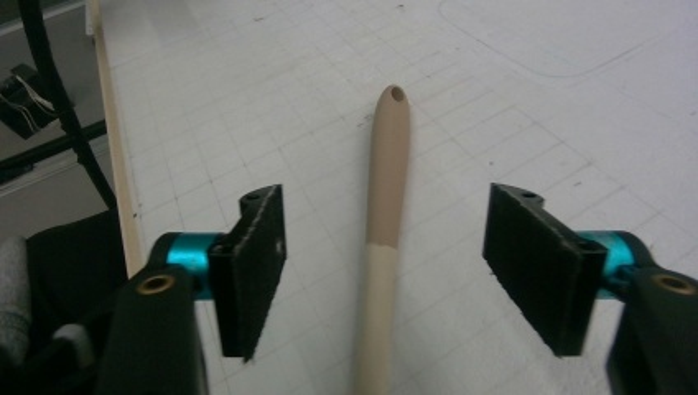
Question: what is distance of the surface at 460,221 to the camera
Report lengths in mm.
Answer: 183

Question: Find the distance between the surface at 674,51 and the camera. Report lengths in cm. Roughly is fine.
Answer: 23

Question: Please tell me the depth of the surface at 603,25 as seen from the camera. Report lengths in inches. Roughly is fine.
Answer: 10

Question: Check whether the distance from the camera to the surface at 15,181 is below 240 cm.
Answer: Yes

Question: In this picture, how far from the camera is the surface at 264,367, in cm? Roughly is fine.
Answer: 16

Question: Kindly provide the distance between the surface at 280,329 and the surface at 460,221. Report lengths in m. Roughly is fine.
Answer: 0.10

